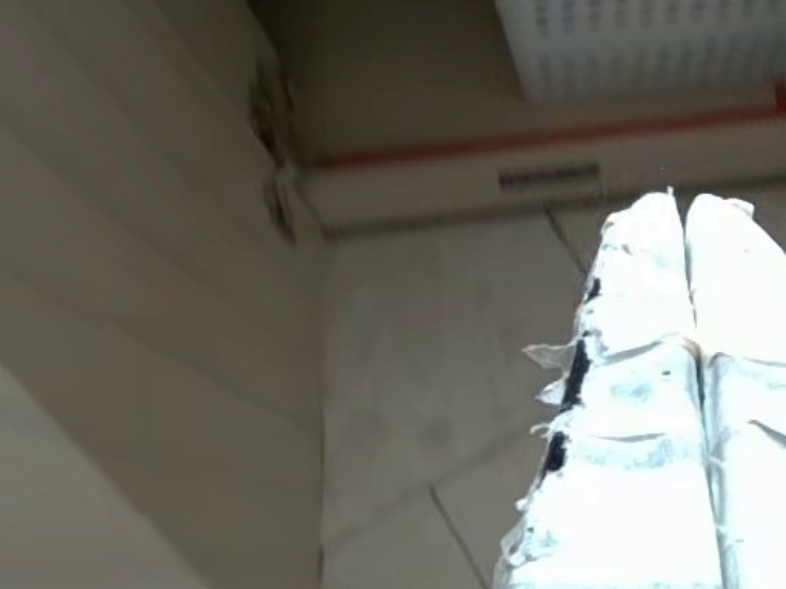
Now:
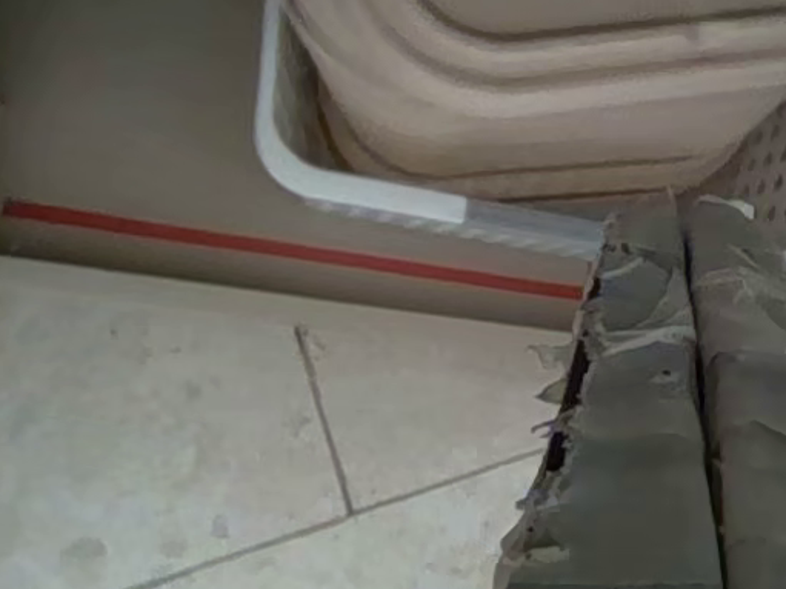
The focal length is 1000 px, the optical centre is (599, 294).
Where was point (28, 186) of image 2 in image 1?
[331, 141]
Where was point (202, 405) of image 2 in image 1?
[495, 299]
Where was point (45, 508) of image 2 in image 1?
[399, 404]
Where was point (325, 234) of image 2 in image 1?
[549, 116]
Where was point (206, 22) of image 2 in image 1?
out of view
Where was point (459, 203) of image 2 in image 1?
out of view
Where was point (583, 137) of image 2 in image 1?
out of view
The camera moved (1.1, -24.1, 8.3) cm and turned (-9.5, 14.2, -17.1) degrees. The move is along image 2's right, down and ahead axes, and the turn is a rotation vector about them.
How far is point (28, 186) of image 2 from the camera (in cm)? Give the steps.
Match in image 1: (331, 141)
Lens distortion: small
Corrected for the turn = (331, 141) rotated by (9.5, -14.2, 17.1) degrees = (118, -184)
Disparity in y = -184 - 186 = -370 px
Pixels from centre = -184 - 294 = -478 px
Depth = (focal length × move down - pixels from centre × move ahead) / disparity = (1000 × (-24.1) - (-478) × 8.3) / (-370) = (-24100 - (-3967.4)) / (-370) = -20132.6 / (-370) = 54.4 cm
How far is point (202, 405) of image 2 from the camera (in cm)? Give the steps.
Match in image 1: (495, 299)
Lens distortion: small
Corrected for the turn = (495, 299) rotated by (9.5, -14.2, 17.1) degrees = (261, 57)
Disparity in y = 57 - 405 = -348 px
Pixels from centre = 57 - 294 = -237 px
Depth = (focal length × move down - pixels from centre × move ahead) / disparity = (1000 × (-24.1) - (-237) × 8.3) / (-348) = (-24100 - (-1967.1)) / (-348) = -22132.9 / (-348) = 63.6 cm
